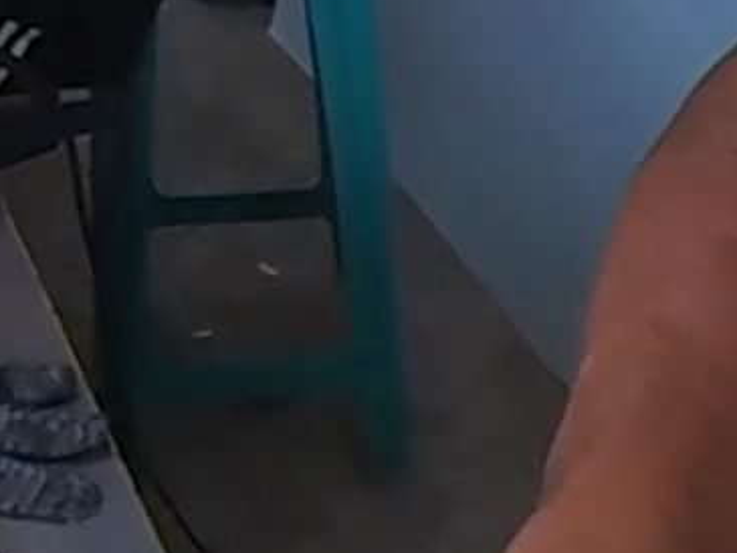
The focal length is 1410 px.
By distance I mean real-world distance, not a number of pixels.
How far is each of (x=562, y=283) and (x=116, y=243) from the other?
618 mm

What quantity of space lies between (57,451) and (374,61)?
1034mm

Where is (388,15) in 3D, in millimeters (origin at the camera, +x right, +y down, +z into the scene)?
(22, -299, 1622)

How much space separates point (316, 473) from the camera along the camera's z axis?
1.665m

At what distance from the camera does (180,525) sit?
4.989ft

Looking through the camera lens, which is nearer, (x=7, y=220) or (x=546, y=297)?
(x=7, y=220)

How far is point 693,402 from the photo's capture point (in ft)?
1.094

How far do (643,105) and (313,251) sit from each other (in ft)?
1.651

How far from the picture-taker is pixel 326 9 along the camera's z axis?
152.4 centimetres

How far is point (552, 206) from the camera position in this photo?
6.335 ft

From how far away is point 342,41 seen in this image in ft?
5.164

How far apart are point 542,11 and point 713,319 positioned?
5.014ft

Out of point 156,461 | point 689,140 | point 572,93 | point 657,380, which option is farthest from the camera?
point 572,93

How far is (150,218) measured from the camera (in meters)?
1.808

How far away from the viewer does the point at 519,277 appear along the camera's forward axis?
191.8cm

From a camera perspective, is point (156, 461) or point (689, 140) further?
point (156, 461)

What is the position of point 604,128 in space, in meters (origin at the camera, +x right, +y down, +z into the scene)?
(0.325, -0.205, 1.981)

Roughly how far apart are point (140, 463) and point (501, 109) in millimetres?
657

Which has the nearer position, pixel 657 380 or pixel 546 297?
pixel 657 380

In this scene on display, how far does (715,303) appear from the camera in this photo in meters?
0.352

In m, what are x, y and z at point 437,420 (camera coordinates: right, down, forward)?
(0.088, 0.186, 1.823)

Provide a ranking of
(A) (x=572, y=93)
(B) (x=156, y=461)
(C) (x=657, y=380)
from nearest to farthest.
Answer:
(C) (x=657, y=380) → (B) (x=156, y=461) → (A) (x=572, y=93)

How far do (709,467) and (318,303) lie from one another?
1.727m
